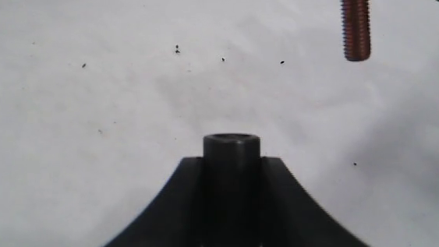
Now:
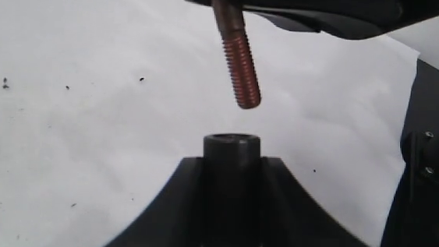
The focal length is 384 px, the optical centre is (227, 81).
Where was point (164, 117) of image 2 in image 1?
[306, 99]
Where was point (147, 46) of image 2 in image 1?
[291, 37]
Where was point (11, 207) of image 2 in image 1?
[188, 143]
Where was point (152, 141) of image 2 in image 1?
[296, 117]
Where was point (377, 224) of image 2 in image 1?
out of view
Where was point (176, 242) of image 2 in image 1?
on the gripper
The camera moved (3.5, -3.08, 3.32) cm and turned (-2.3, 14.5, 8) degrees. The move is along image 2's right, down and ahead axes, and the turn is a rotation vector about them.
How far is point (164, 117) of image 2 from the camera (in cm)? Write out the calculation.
Same point in image 1: (306, 99)
Lens distortion: small
Corrected for the turn = (306, 99) rotated by (2.3, -14.5, -8) degrees = (209, 79)
Parallax in x = 209 − 164 = 45 px
Pixels from centre = 209 − 227 = -18 px
Depth = (focal length × move right − pixels from centre × move ahead) / parallax = (384 × 3.5 − (-18) × 3.32) / 45 = (1344 − (-59.76)) / 45 = 1403.76 / 45 = 31.2 cm
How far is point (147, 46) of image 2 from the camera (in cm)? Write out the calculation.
Same point in image 1: (291, 37)
Lens distortion: small
Corrected for the turn = (291, 37) rotated by (2.3, -14.5, -8) degrees = (186, 20)
Parallax in x = 186 − 147 = 39 px
Pixels from centre = 186 − 227 = -41 px
Depth = (focal length × move right − pixels from centre × move ahead) / parallax = (384 × 3.5 − (-41) × 3.32) / 39 = (1344 − (-136.12)) / 39 = 1480.12 / 39 = 38.0 cm
